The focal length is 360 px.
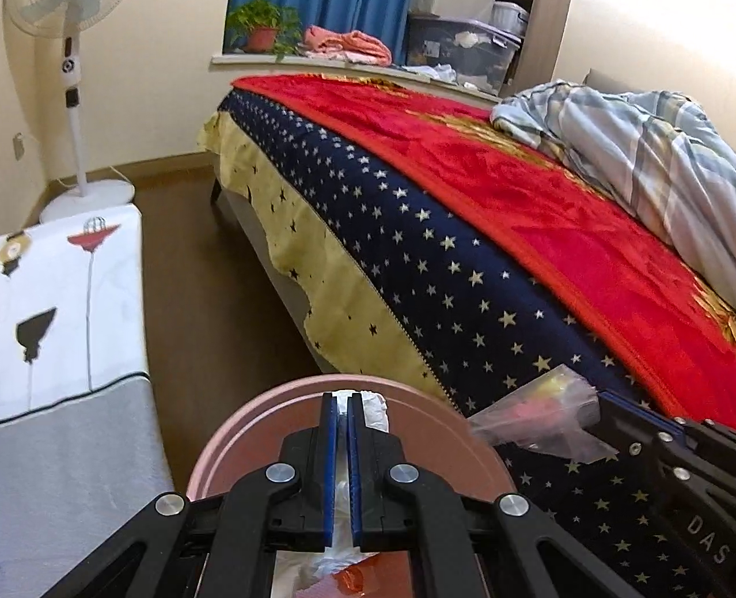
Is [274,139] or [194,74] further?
[194,74]

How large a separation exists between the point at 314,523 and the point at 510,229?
26.8 cm

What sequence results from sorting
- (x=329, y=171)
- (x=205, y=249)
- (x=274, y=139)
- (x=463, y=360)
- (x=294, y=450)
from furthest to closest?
1. (x=205, y=249)
2. (x=274, y=139)
3. (x=329, y=171)
4. (x=463, y=360)
5. (x=294, y=450)

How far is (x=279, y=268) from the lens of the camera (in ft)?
1.760

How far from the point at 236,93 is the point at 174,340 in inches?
24.86

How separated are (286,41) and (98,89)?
924mm

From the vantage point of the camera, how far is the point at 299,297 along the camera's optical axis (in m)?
0.532

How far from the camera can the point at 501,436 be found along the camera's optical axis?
15.4 centimetres

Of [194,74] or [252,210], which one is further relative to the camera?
[194,74]

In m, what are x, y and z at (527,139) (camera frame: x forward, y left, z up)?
(0.683, -0.360, 0.358)

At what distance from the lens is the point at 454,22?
5.363 feet

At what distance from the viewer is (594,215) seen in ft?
1.222

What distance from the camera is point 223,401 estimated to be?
0.622 m

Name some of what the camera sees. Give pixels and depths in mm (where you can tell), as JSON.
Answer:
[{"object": "desk", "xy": [55, 343], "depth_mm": 226}, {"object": "bed", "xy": [545, 239], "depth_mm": 268}, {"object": "standing fan", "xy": [72, 8]}, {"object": "crumpled white tissue", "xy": [372, 407]}, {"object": "pink bin", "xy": [251, 435], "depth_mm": 244}]

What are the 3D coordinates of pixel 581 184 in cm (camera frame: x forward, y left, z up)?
(52.2, -37.9, 20.4)

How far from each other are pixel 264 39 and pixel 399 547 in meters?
1.829

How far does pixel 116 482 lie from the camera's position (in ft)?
0.541

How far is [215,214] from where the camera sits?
111.7cm
